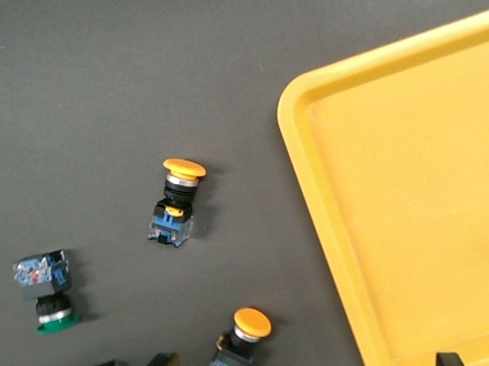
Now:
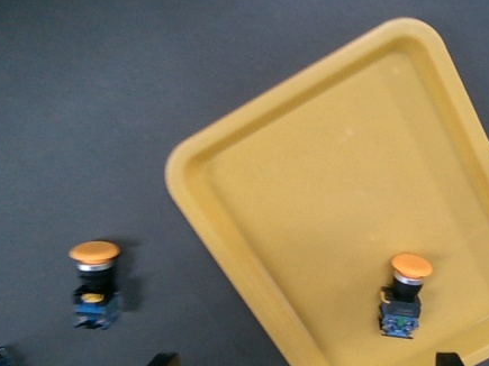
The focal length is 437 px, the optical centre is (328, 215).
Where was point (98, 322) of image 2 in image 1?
[171, 239]
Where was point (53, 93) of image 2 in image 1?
[183, 8]
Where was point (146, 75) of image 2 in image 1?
[276, 8]
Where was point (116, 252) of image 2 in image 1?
[204, 173]
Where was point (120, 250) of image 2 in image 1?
[206, 174]
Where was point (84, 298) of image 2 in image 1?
[165, 210]
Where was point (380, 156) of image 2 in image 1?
[479, 132]
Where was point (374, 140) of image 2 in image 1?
[477, 115]
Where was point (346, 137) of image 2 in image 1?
[452, 106]
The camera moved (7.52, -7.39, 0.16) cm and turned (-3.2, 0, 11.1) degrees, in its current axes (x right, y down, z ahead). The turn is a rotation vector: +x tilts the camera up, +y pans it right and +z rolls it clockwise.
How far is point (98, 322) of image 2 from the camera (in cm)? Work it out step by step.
In image 1: (171, 239)
Lens distortion: small
Corrected for the turn = (171, 239) rotated by (3.2, 0, -11.1) degrees = (177, 244)
Shift in x = 177 − 98 = 79 px
Pixels from centre = 177 − 328 = -151 px
Depth = (focal length × move right − pixels from centre × move ahead) / shift = (437 × 7.52 − (-151) × 0.16) / 79 = (3286.24 − (-24.16)) / 79 = 3310.4 / 79 = 41.9 cm
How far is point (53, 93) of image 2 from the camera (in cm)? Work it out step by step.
In image 1: (183, 8)
Lens distortion: small
Corrected for the turn = (183, 8) rotated by (3.2, 0, -11.1) degrees = (139, 11)
Shift in x = 139 − 53 = 86 px
Pixels from centre = 139 − 328 = -189 px
Depth = (focal length × move right − pixels from centre × move ahead) / shift = (437 × 7.52 − (-189) × 0.16) / 86 = (3286.24 − (-30.24)) / 86 = 3316.48 / 86 = 38.6 cm
